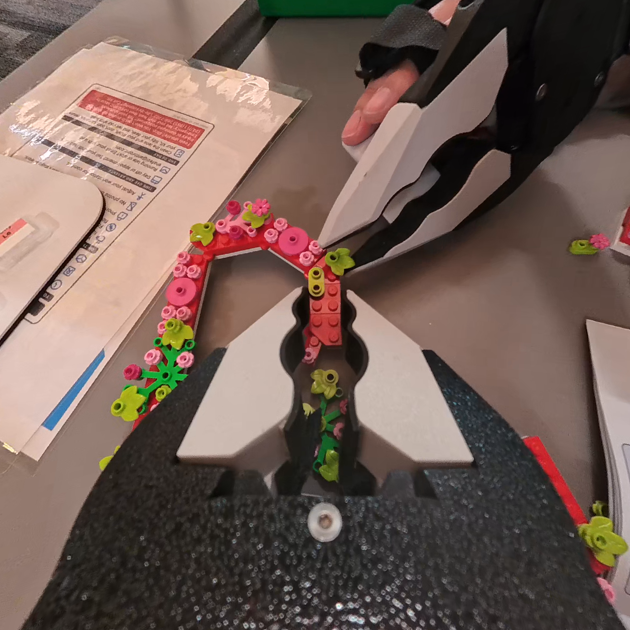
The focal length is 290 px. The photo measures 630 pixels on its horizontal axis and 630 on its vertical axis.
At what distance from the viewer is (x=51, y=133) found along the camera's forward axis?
0.759ft

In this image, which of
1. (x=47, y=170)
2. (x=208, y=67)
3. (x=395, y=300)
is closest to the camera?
(x=395, y=300)

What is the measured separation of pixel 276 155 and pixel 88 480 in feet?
0.726

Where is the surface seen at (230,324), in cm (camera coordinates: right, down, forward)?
(-4.7, 0.6, 16.2)

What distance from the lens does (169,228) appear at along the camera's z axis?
19.0 centimetres

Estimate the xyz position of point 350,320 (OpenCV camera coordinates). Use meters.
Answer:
(0.015, 0.002, 0.116)

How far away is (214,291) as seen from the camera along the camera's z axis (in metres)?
0.171

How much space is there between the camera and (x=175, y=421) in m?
0.071

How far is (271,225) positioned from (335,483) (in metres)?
0.134

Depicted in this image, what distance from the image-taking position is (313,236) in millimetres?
183

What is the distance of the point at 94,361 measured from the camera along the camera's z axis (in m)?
0.158

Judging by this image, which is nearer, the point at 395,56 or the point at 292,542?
the point at 292,542

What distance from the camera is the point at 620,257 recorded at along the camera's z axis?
6.48 inches

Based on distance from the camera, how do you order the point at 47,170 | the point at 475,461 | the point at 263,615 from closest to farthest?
1. the point at 263,615
2. the point at 475,461
3. the point at 47,170

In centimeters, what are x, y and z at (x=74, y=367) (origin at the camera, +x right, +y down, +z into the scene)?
(-12.9, 2.9, 15.7)

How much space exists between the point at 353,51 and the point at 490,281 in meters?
0.238

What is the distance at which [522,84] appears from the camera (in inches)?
4.90

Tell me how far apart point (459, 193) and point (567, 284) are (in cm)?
8.5

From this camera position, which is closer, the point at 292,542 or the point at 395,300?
the point at 292,542

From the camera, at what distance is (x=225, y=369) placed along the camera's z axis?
0.087m

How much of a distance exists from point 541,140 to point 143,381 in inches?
9.24

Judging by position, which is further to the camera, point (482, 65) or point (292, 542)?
point (482, 65)
